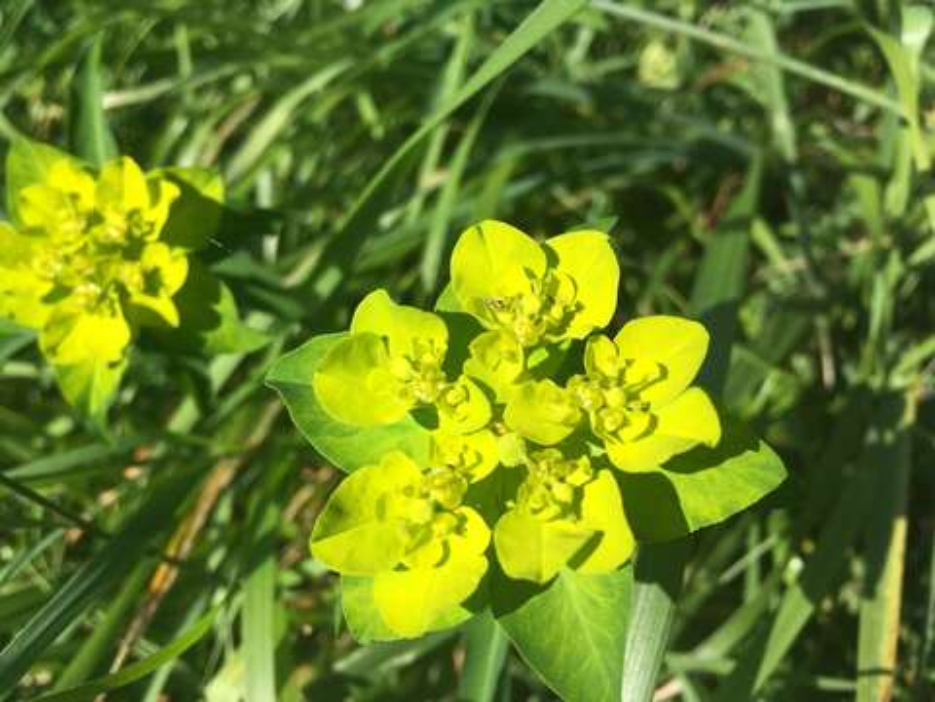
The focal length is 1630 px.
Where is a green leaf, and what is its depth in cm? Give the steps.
Location: (702, 486)
Opposite edges: (628, 517), (776, 455)
Apparent size = sqrt((776 - 628)^2 + (517 - 455)^2) = 160 px
Real size: about 2.0 cm
Distance = focal length * real size / apparent size = 1630 * 2.0 / 160 = 20.4 cm
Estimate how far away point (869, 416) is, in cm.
29.4
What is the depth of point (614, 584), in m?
0.200
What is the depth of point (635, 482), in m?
0.205
